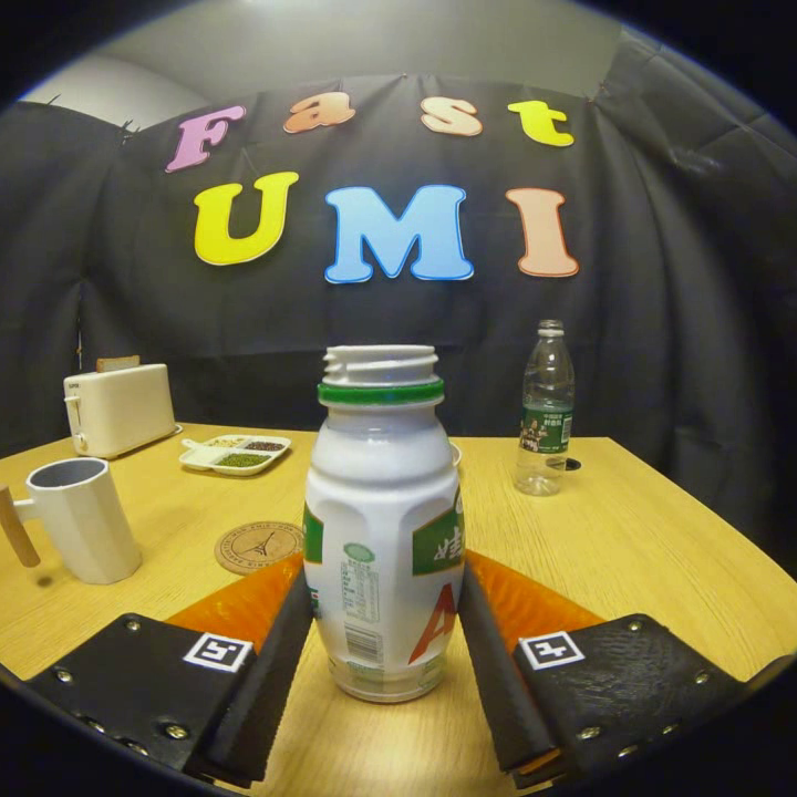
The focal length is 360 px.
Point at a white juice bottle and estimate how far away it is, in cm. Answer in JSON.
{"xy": [381, 520], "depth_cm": 9.7}
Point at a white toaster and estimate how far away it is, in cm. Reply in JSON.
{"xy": [121, 407], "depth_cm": 55.1}
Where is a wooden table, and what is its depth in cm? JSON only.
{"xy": [647, 554], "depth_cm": 24.0}
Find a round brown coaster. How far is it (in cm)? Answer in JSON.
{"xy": [258, 547], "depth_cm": 26.7}
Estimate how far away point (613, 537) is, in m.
0.280
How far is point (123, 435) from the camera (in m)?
0.551
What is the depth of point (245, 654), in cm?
6.3
